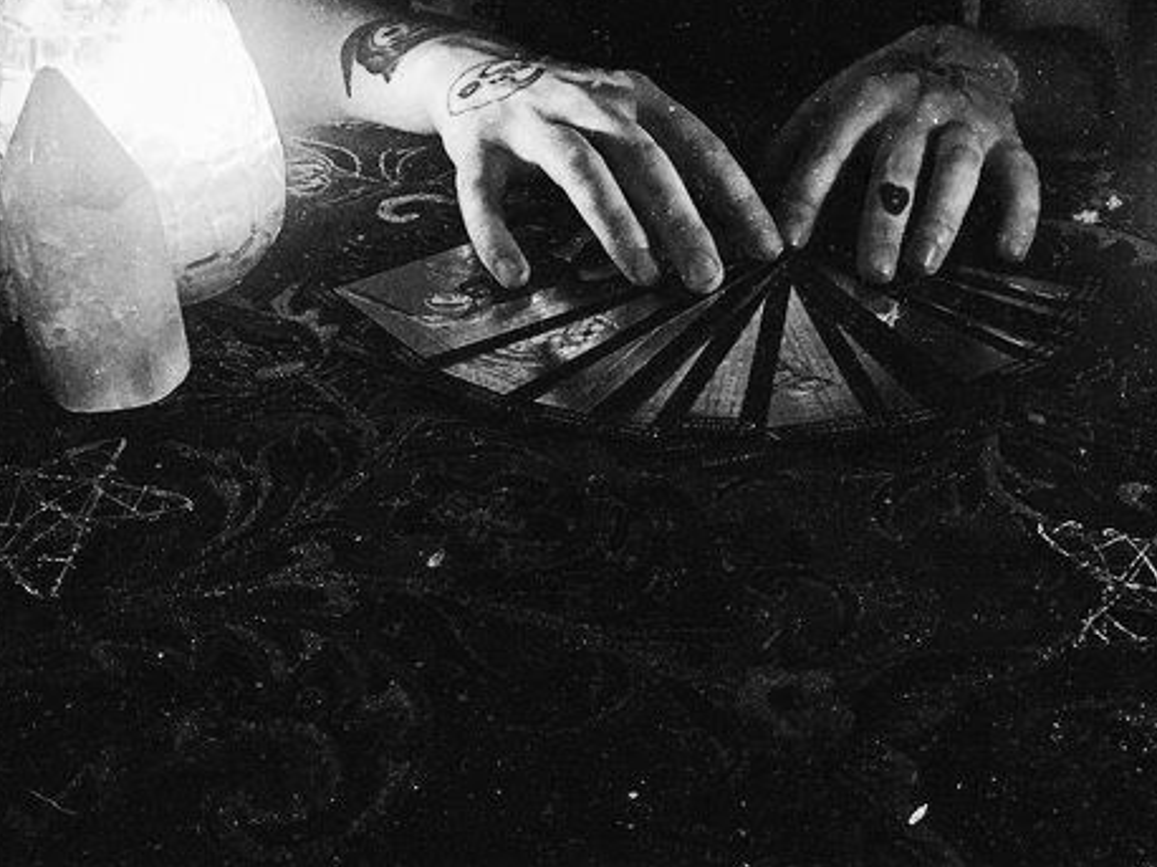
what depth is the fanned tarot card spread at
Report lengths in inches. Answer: 23.3 inches
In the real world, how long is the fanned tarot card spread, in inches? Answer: 10.9 inches
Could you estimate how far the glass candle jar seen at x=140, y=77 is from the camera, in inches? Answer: 22.2 inches
